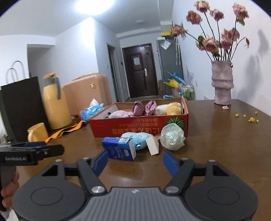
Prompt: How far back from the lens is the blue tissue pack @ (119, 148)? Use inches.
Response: 11 in

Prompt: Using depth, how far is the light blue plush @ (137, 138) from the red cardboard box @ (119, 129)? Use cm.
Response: 11 cm

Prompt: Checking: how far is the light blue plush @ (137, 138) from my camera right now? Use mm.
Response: 319 mm

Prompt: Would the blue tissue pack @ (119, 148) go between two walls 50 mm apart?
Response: no

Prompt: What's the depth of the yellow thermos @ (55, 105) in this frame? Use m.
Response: 0.58 m

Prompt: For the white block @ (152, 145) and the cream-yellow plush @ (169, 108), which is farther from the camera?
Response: the cream-yellow plush

